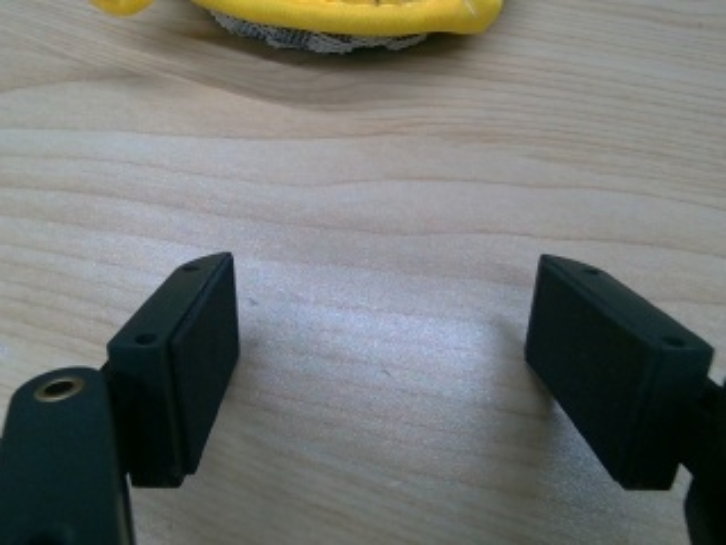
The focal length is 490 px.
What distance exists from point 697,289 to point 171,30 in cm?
16.7

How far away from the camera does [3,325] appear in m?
0.109

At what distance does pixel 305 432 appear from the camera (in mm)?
102

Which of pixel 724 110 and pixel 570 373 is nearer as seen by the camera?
pixel 570 373

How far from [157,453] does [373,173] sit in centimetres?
8.8

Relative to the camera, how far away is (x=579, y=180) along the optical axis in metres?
0.134

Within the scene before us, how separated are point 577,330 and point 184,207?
0.312 feet

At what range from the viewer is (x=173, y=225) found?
122 mm

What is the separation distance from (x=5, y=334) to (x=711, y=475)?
0.133 metres

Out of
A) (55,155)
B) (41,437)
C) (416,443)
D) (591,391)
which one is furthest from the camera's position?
(55,155)

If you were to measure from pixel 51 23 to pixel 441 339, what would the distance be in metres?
0.158

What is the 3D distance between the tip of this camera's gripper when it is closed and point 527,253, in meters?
0.039

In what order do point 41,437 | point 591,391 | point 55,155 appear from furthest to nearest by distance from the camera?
point 55,155
point 591,391
point 41,437

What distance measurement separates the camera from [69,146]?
132 millimetres

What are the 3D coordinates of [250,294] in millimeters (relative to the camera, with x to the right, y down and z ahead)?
(-26, 5, 115)

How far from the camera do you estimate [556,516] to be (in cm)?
9.7

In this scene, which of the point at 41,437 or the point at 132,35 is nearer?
the point at 41,437

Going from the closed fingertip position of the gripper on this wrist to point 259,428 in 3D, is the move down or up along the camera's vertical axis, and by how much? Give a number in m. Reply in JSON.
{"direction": "down", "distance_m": 0.026}

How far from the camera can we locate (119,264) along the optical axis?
0.383 feet

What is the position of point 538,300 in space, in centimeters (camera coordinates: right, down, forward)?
(3.2, 0.5, 9.1)

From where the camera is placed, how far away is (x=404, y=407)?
0.105m

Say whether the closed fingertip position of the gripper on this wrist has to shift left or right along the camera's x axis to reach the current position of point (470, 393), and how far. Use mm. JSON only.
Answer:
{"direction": "right", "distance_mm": 19}

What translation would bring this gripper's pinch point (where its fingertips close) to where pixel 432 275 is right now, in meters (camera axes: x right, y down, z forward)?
(0.012, -0.006, 0.006)

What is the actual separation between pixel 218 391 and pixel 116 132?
9.1cm

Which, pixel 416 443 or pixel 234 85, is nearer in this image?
pixel 416 443

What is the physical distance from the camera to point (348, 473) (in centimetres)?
9.9

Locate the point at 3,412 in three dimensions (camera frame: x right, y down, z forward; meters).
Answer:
(-0.076, 0.030, 0.101)
